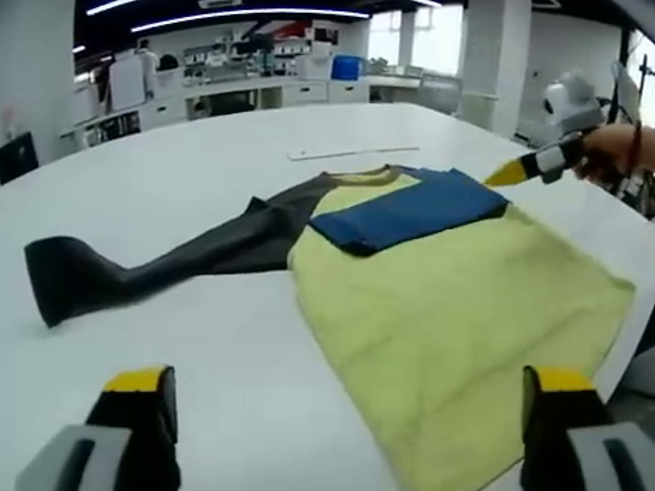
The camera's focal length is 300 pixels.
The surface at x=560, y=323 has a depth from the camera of 21.8 cm.
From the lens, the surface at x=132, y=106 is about 177.4 cm away.
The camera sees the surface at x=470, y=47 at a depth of 351.1 cm.
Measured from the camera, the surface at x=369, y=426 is 16.3 cm away.
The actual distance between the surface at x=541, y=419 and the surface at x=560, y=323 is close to 22.8 cm.
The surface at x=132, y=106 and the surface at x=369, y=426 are 253.0 cm apart.
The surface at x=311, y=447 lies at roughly 15.2 cm from the camera.
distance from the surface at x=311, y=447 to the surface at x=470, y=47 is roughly 513.7 cm
